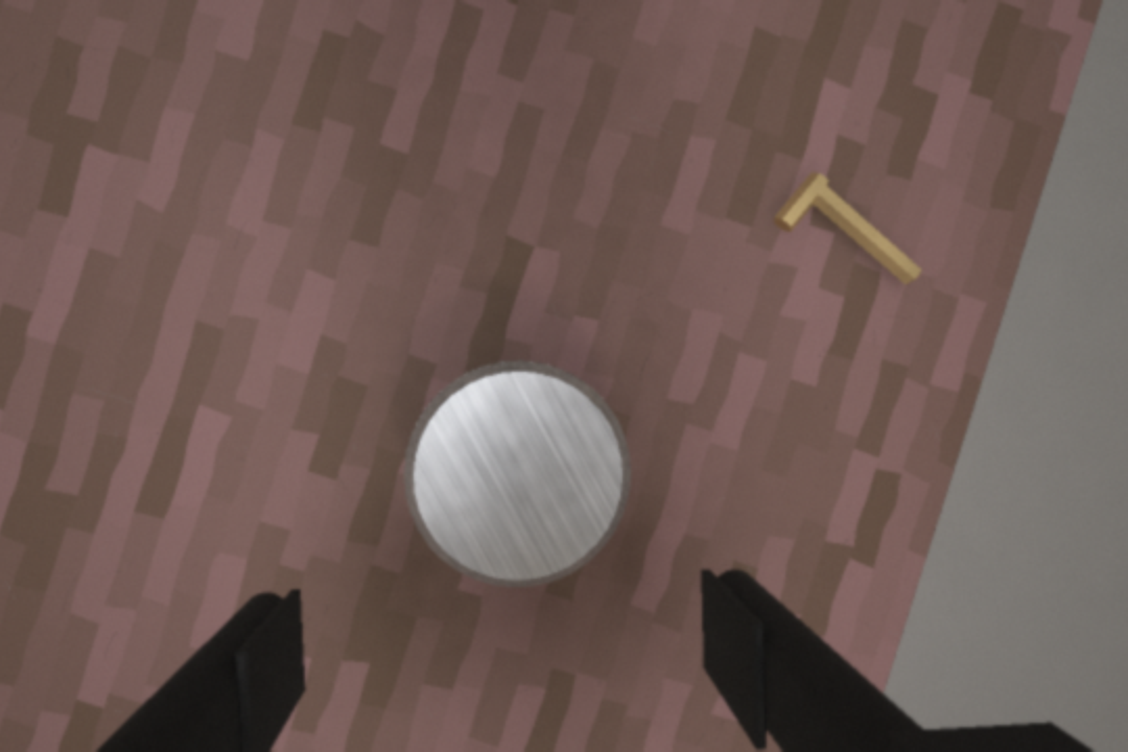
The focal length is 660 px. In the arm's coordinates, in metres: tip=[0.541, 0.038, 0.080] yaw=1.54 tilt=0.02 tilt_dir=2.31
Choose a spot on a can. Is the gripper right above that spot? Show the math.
Can: at (517, 473)
Going straight down, the gripper lands at: (498, 518)
Gap right in the picture ~ 0.008 m
Gap up in the picture ~ 0.016 m
Picture right, in the arm's axes = (cos(yaw), sin(yaw)) = (cos(1.54), sin(1.54)) = (0.031, 1.000)
Picture up, in the arm's axes = (-sin(yaw), cos(yaw)) = (-1.000, 0.031)
Move = gap right * picture right + gap up * picture up = 0.008 * (0.031, 1.000) + 0.016 * (-1.000, 0.031) = (-0.016, 0.008) m
New position = tip + move = (0.541, 0.038) + (-0.016, 0.008) = (0.525, 0.046) m
Length of the move = sqrt((-0.016)**2 + 0.008**2) = 0.018 m
Lined up (within 0.02 m)? 0.018 < 0.02, so yes
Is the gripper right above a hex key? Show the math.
Hex key: at (847, 222)
Going straight down, the gripper lands at: (498, 518)
Gap right in the picture ~ 0.150 m
Gap up in the picture ~ 0.111 m
Picture right, in the arm's axes = (cos(yaw), sin(yaw)) = (cos(1.54), sin(1.54)) = (0.031, 1.000)
Picture up, in the arm's axes = (-sin(yaw), cos(yaw)) = (-1.000, 0.031)
Move = gap right * picture right + gap up * picture up = 0.150 * (0.031, 1.000) + 0.111 * (-1.000, 0.031) = (-0.106, 0.153) m
New position = tip + move = (0.541, 0.038) + (-0.106, 0.153) = (0.435, 0.191) m
Length of the move = sqrt((-0.106)**2 + 0.153**2) = 0.186 m
Lined up (within 0.02 m)? 0.186 >= 0.02, so no
